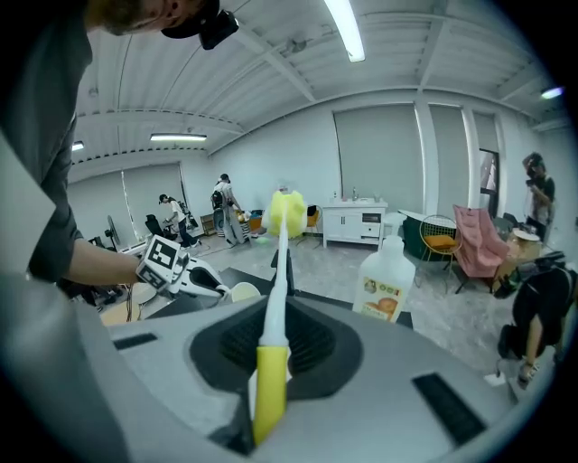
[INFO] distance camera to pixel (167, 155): 2977 millimeters
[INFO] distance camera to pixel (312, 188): 2739 millimeters
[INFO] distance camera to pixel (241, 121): 2627 millimeters
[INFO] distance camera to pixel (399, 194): 1959 millimeters
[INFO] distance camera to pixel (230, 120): 2476 millimeters
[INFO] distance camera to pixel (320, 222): 2820 millimeters
